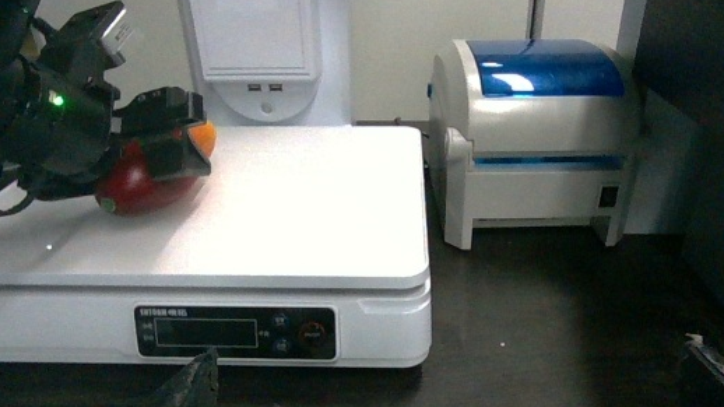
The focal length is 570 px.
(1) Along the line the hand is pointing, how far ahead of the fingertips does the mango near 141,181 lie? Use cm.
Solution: 27
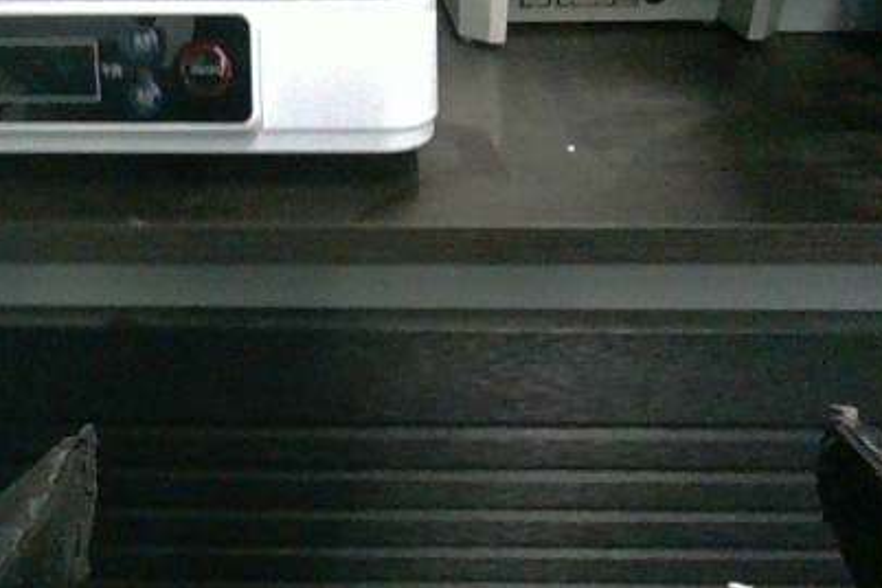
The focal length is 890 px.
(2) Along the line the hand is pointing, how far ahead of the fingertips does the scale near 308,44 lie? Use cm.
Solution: 22
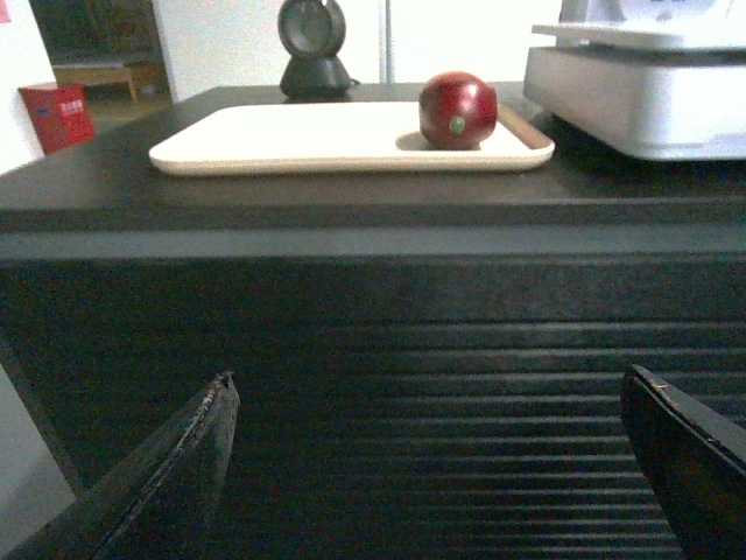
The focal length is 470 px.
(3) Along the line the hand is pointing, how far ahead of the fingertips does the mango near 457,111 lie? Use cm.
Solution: 29
